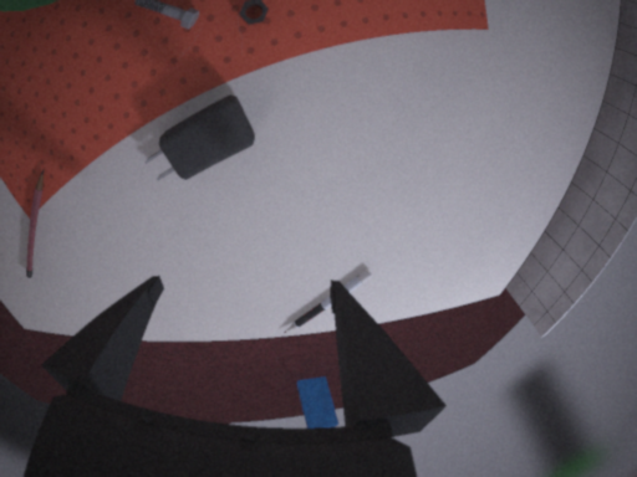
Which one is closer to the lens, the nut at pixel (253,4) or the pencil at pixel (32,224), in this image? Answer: nut
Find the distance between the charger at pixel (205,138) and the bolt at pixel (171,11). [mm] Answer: 72
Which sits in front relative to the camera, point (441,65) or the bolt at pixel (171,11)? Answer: bolt at pixel (171,11)
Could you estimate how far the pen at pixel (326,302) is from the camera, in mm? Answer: 252
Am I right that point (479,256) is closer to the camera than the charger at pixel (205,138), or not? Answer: nope
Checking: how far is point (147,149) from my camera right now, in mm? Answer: 129
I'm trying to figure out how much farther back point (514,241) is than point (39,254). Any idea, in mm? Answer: 150
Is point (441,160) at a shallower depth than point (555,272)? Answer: yep
